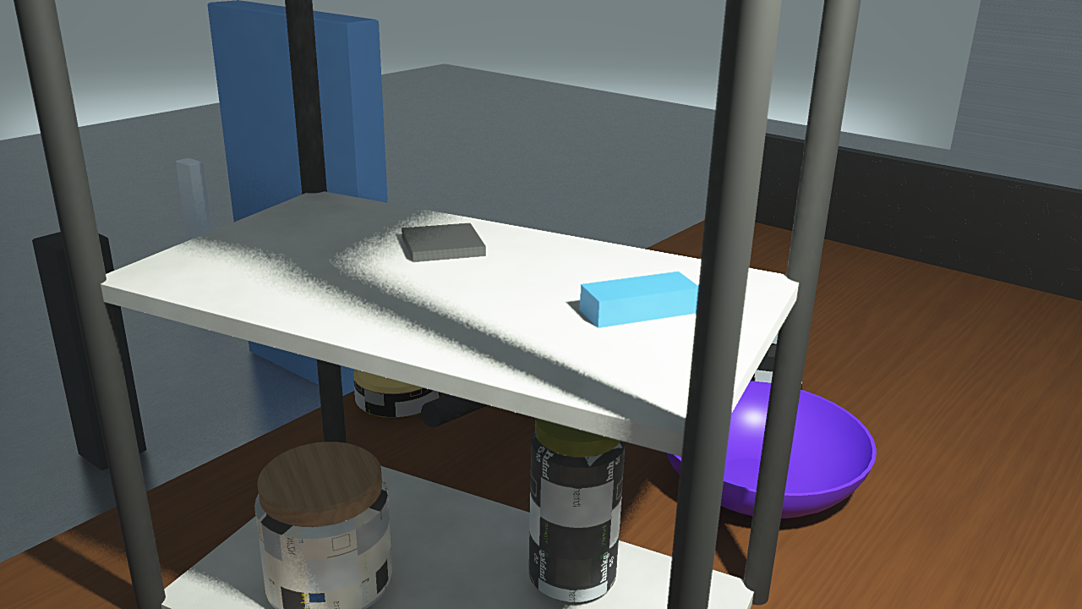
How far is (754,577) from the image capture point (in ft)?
2.178

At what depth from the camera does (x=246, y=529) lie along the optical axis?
0.722m

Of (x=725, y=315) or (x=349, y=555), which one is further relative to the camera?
(x=349, y=555)

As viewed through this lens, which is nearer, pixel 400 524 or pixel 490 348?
pixel 490 348

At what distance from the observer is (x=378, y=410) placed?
2.923 feet

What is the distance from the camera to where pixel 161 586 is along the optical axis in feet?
2.106

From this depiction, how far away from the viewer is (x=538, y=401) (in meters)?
0.435

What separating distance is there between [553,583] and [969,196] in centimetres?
89.5

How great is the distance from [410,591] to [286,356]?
191.7 cm

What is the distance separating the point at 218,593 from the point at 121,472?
122 mm

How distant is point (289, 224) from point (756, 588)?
423mm

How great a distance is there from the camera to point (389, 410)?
2.915ft

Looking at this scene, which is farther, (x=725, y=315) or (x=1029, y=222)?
(x=1029, y=222)

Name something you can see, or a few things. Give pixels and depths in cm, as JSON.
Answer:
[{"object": "block", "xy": [638, 299], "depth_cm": 50.6}, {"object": "jar", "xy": [574, 511], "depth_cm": 61.5}]

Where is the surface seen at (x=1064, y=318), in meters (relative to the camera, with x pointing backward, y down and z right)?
(-1.147, 0.017, 0.650)

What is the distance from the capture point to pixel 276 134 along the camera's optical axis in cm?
220.1

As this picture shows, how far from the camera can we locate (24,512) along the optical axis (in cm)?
191.9

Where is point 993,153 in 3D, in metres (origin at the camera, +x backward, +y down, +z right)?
(-3.688, -0.603, 1.808)
